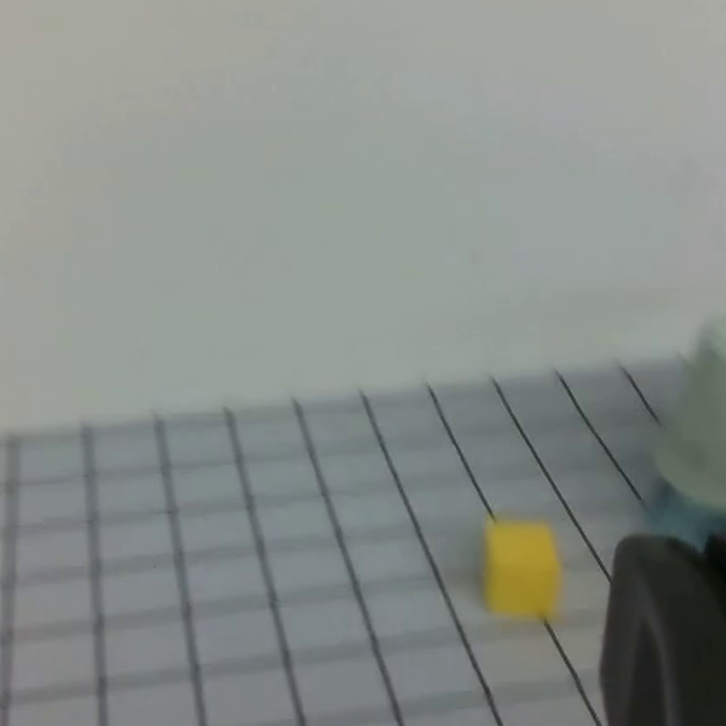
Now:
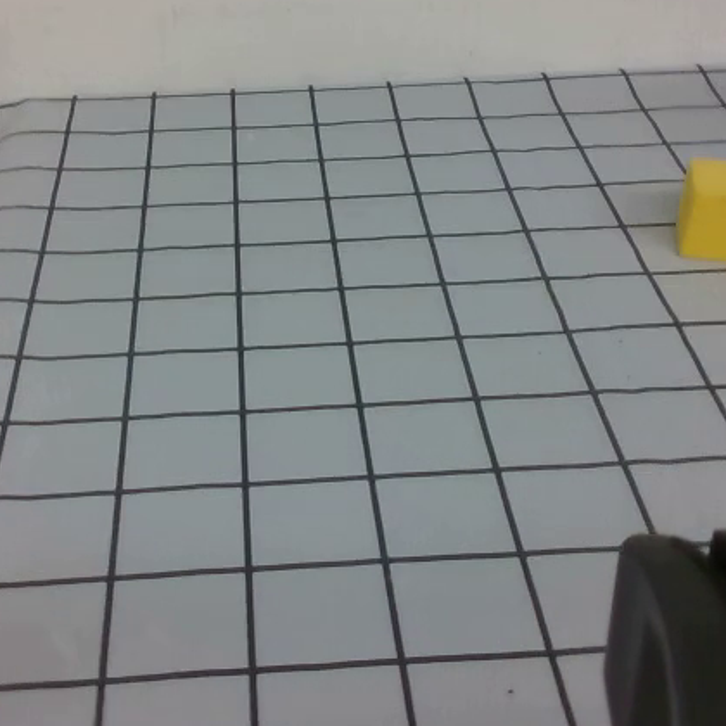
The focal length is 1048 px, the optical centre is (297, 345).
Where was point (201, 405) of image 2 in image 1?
out of view
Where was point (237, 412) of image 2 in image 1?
out of view
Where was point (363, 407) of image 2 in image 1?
out of view
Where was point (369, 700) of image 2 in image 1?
out of view
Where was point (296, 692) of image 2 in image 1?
out of view
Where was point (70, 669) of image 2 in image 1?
out of view
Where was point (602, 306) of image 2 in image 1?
[424, 674]
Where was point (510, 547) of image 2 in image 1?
out of view
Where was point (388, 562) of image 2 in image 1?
out of view
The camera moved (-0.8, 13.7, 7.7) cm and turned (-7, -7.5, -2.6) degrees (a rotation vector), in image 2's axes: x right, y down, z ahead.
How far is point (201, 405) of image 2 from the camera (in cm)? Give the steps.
Match in image 1: out of view, so can't triangulate
Estimated depth: about 47.2 cm
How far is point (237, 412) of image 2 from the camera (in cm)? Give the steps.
Match in image 1: out of view, so can't triangulate
Estimated depth: about 46.8 cm
